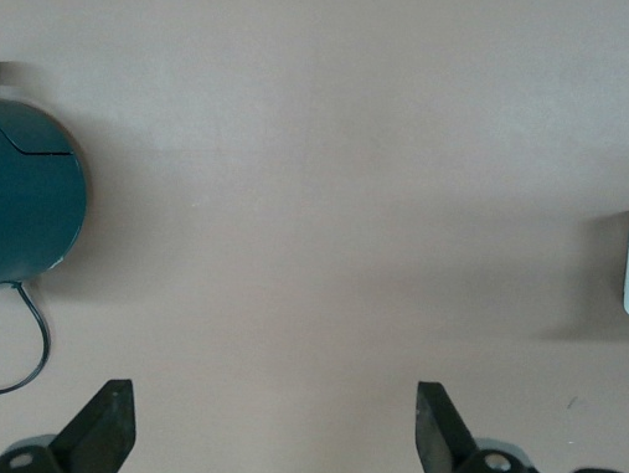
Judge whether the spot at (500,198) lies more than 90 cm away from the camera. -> No
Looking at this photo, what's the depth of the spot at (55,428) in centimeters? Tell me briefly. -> Its depth is about 65.5 cm.
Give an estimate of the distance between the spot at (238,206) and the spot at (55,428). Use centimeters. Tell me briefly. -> Estimated: 40.4 cm.
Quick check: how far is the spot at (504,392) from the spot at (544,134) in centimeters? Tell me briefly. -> Looks like 34.0 cm.
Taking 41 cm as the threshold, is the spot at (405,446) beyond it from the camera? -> Yes
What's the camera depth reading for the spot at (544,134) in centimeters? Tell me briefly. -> Depth: 59.8 cm.
